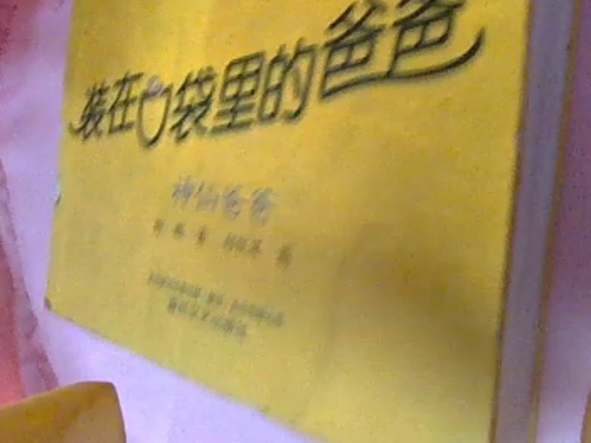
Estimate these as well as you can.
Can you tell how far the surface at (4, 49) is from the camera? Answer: 23.4 centimetres
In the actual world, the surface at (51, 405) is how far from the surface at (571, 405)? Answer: 8.8 centimetres
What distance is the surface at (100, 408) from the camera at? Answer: 9.1 centimetres
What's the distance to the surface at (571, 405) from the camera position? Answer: 12.0 centimetres
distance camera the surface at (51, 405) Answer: 8.8 centimetres
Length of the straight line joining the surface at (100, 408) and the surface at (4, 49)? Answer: 18.3 centimetres
